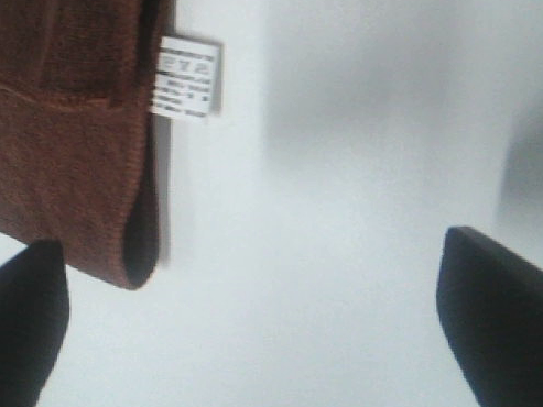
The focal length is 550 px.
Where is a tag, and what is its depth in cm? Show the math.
Location: (186, 77)
Opposite edges: (179, 119), (191, 40)
Apparent size = √((191 − 179)² + (119 − 40)²) = 80 px
Physical size ≈ 2.7 cm
Depth = focal length × physical size ÷ apparent size = 550 × 2.7 ÷ 80 = 18.6 cm
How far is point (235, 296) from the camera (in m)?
0.203
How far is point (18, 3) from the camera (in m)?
0.187
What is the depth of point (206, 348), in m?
0.219
